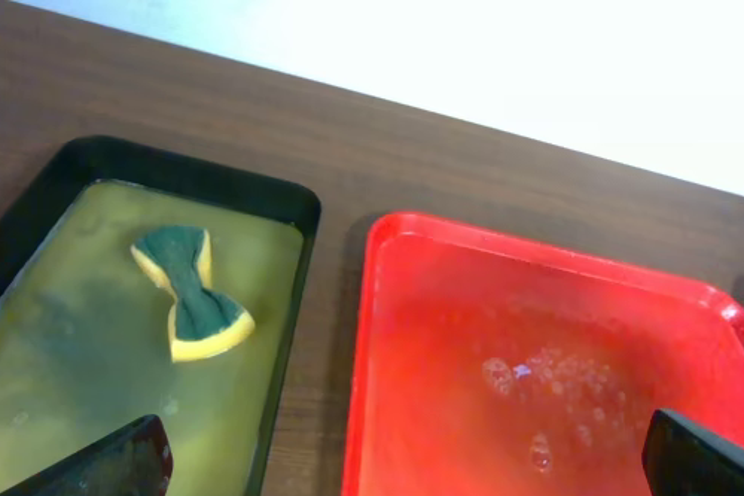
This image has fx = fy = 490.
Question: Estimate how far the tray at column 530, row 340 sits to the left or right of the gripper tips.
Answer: I'd say 10.3 centimeters to the right.

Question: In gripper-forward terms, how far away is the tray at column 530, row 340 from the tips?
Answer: 27.2 centimeters more.

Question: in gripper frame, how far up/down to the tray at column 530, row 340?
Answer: It's 16.3 centimeters down in the gripper's frame.

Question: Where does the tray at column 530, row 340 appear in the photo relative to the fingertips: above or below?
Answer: In the photo, the tray at column 530, row 340 is above the fingertips.

